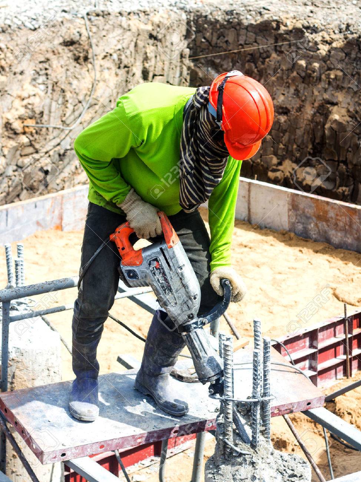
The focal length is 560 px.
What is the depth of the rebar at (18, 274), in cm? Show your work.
Edge pixels: (17, 258), (18, 286)
Real size ≈ 17.9 cm
Apparent size = sqrt((18 - 17)^2 + (286 - 258)^2) = 28 px
Distance from the camera = focal length * real size / apparent size = 560 * 17.9 / 28 = 358.0 cm
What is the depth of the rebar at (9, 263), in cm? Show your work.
Edge pixels: (8, 244), (10, 287)
Real size ≈ 27.2 cm
Apparent size = sqrt((10 - 8)^2 + (287 - 244)^2) = 43 px
Distance from the camera = focal length * real size / apparent size = 560 * 27.2 / 43 = 354.2 cm
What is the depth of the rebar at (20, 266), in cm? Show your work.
Edge pixels: (18, 243), (20, 286)
Real size ≈ 27.0 cm
Apparent size = sqrt((20 - 18)^2 + (286 - 243)^2) = 43 px
Distance from the camera = focal length * real size / apparent size = 560 * 27.0 / 43 = 351.6 cm
